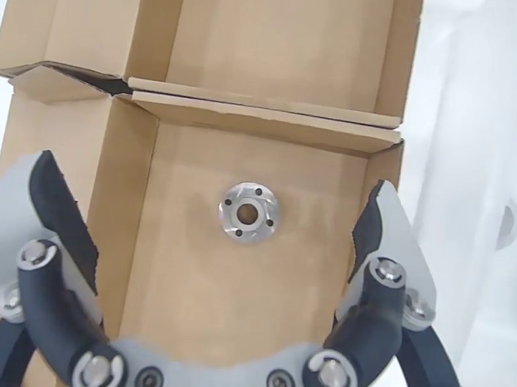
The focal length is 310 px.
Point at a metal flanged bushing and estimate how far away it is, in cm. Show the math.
Pixel: (248, 209)
Endpoints: (239, 183), (258, 240)
Span in pixels = sqrt((258 - 239)^2 + (240 - 183)^2) = 60 px
True span ≈ 5.5 cm
Distance = focal length * true span / span in pixels = 310 * 5.5 / 60 = 28.4 cm
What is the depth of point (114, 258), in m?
0.292
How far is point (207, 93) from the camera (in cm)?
24.1
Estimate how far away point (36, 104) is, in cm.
40.9
